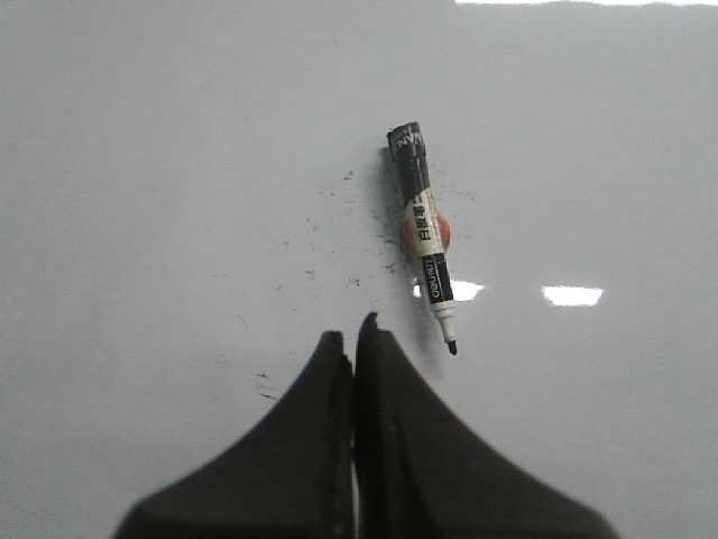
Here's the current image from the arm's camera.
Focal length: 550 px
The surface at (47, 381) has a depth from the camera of 13.7 inches.
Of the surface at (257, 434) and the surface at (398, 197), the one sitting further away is the surface at (398, 197).
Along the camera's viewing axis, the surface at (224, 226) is 14.0 inches out.
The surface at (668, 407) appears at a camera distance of 12.9 inches.
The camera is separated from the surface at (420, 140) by 13.1 inches.
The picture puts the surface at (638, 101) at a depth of 14.0 inches.
